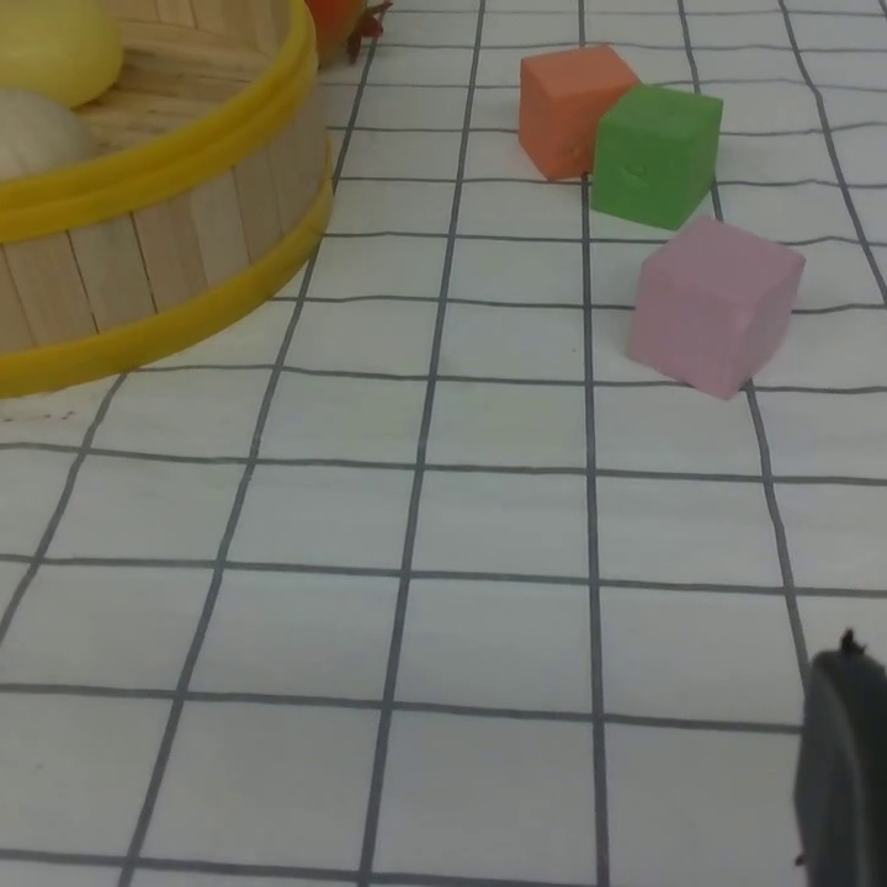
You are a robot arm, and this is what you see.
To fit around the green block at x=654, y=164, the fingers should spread four centimetres.
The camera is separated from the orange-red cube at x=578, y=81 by forty centimetres.
